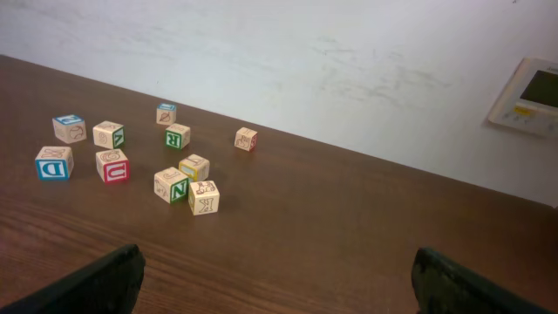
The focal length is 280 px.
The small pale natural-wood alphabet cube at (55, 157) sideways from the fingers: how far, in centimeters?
left: 26.7 cm
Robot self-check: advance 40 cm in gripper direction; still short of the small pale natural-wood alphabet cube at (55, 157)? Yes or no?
no
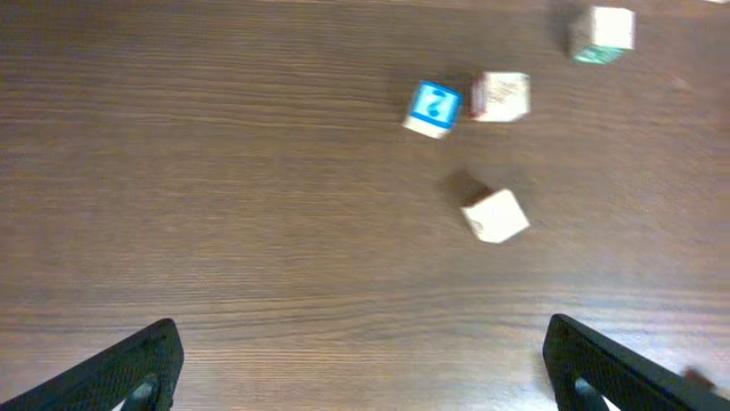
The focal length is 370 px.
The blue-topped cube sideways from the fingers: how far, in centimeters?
right: 4.9 cm
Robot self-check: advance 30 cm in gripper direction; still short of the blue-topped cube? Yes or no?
no
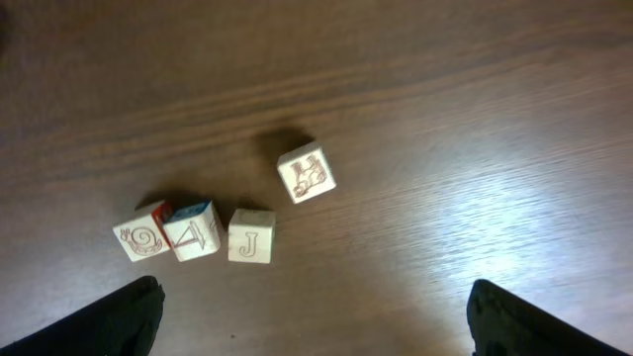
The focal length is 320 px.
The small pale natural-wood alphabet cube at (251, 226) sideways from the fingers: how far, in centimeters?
left: 4.4 cm
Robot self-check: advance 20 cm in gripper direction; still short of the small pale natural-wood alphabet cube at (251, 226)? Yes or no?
no
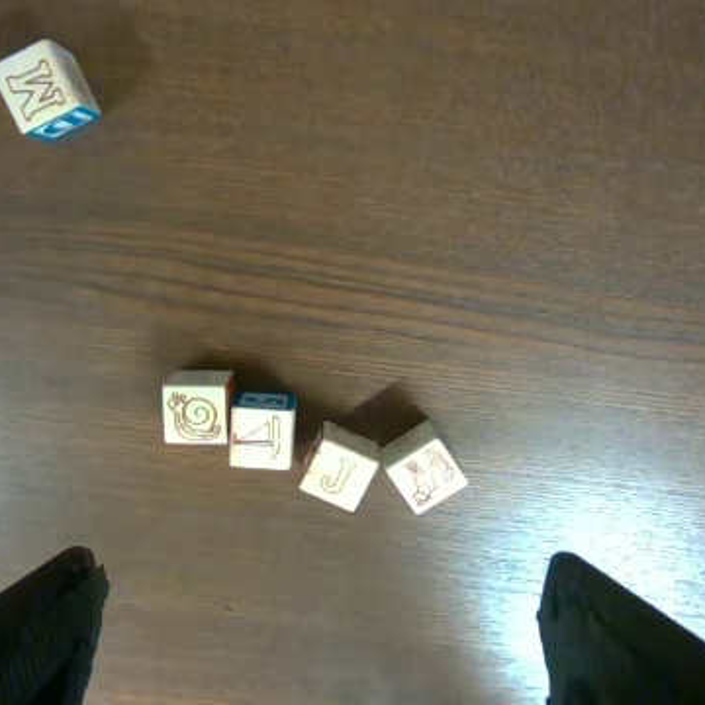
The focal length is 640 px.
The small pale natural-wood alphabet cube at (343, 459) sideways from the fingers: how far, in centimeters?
right: 1.1 cm
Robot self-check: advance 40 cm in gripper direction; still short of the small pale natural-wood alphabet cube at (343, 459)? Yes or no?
no
